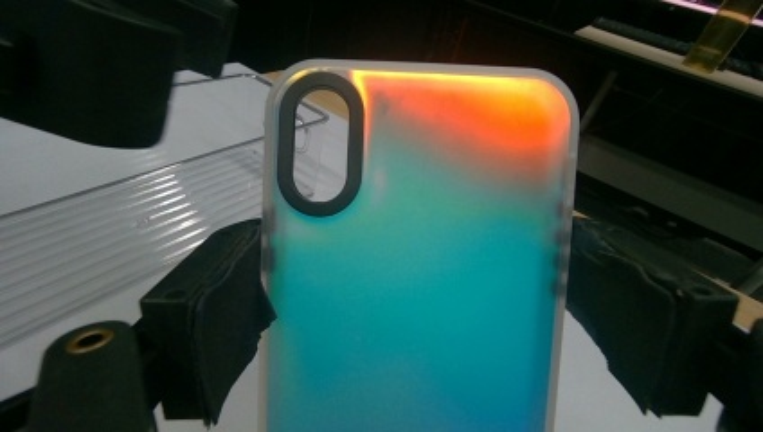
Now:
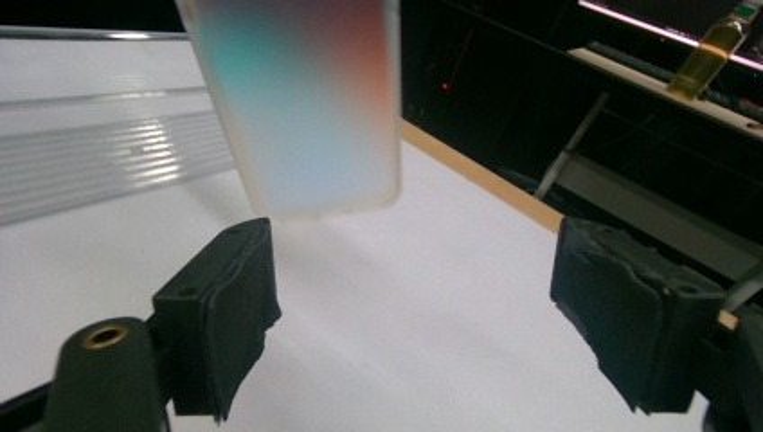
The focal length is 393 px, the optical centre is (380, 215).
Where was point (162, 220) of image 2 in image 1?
hidden
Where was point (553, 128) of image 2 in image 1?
hidden
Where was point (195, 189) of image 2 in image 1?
hidden
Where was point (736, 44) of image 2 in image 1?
[758, 7]
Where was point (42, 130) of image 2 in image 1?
[40, 207]
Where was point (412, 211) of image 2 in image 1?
hidden
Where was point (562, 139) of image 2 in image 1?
hidden
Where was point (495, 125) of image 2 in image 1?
hidden
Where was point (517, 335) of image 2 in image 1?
[596, 396]
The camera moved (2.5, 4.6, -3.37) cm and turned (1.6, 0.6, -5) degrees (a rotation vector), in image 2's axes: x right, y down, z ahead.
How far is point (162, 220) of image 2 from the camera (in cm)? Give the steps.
Same point in image 1: hidden, so can't triangulate
Estimated depth ≈ 26.1 cm
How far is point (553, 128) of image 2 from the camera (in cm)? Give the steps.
Same point in image 1: hidden, so can't triangulate
Estimated depth ≈ 161.8 cm
